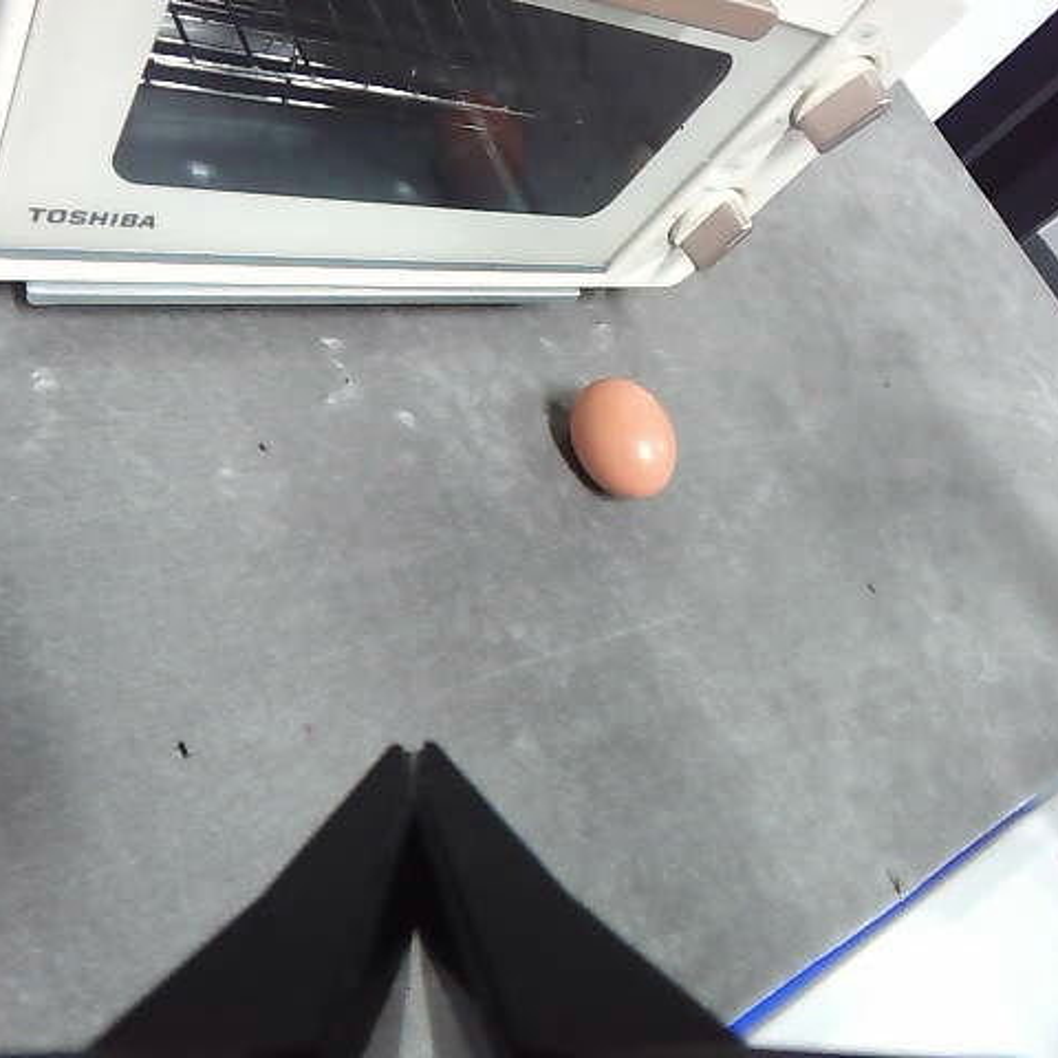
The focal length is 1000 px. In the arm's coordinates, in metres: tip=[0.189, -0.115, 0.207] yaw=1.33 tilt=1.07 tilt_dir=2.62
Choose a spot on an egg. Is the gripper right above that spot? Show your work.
Egg: at (622, 430)
Where the gripper would land: (87, 1045)
Error right in the picture ≈ 0.177 m
Error up in the picture ≈ 0.252 m
Picture right, in the arm's axes = (cos(yaw), sin(yaw)) = (cos(1.33), sin(1.33)) = (0.238, 0.971)
Picture up, in the arm's axes = (-sin(yaw), cos(yaw)) = (-0.971, 0.238)
Move = error right × picture right + error up × picture up = 0.177 × (0.238, 0.971) + 0.252 × (-0.971, 0.238) = (-0.203, 0.232) m
Goal = tip + move = (0.189, -0.115) + (-0.203, 0.232) = (-0.014, 0.117) m
Distance to move = √((-0.203)² + 0.232²) = 0.308 m
Lined up (within 0.02 m)? 0.308 ≥ 0.02, so no
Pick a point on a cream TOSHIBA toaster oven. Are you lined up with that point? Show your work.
Cream TOSHIBA toaster oven: at (162, 153)
Where the gripper would land: (87, 1045)
Error right in the picture ≈ -0.043 m, after correcting for the viewing angle (in raw pixels, the point is right of the landing spot)
Error up in the picture ≈ 0.225 m
Picture right, in the arm's axes = (cos(yaw), sin(yaw)) = (cos(1.33), sin(1.33)) = (0.238, 0.971)
Picture up, in the arm's axes = (-sin(yaw), cos(yaw)) = (-0.971, 0.238)
Move = error right × picture right + error up × picture up = -0.043 × (0.238, 0.971) + 0.225 × (-0.971, 0.238) = (-0.229, 0.012) m
Goal = tip + move = (0.189, -0.115) + (-0.229, 0.012) = (-0.040, -0.103) m
Distance to move = √((-0.229)² + 0.012²) = 0.229 m
Lined up (within 0.02 m)? 0.229 ≥ 0.02, so no
